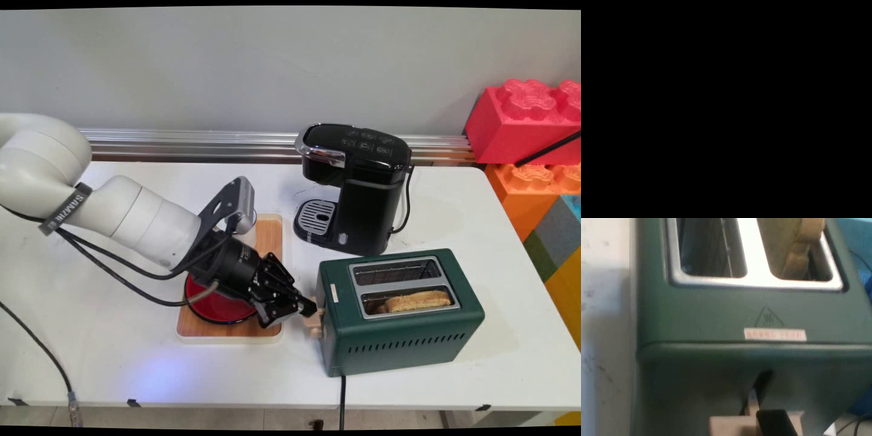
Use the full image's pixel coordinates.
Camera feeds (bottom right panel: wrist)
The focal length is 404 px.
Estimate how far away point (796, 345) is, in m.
0.189
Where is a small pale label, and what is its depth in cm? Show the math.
Location: (774, 334)
Endpoints: (743, 334), (805, 335)
Span in pixels = √((805 − 743)² + (335 − 334)²) = 62 px
Physical span ≈ 3.0 cm
Distance from the camera = focal length × physical span / span in pixels = 404 × 3.0 / 62 = 19.5 cm
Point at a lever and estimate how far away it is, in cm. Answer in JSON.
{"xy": [732, 433], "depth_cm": 18.0}
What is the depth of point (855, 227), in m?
1.015
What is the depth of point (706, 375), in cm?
19.1
